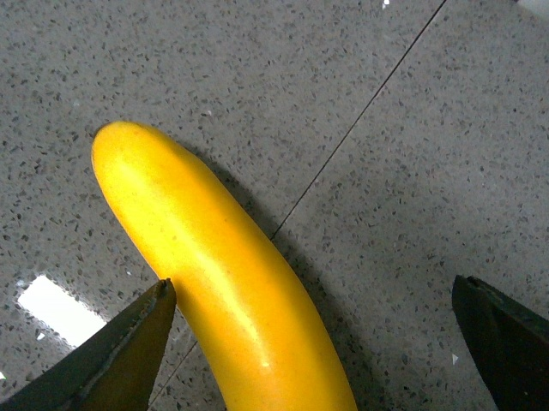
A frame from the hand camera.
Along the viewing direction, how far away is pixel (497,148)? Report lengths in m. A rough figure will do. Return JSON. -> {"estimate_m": 0.17}
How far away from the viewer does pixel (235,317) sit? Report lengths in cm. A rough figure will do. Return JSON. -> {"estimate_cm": 10}
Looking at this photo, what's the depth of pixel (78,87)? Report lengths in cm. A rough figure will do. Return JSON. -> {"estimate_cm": 16}
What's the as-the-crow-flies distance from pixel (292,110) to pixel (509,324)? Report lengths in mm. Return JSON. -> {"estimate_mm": 124}
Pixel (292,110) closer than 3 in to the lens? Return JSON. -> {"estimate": false}
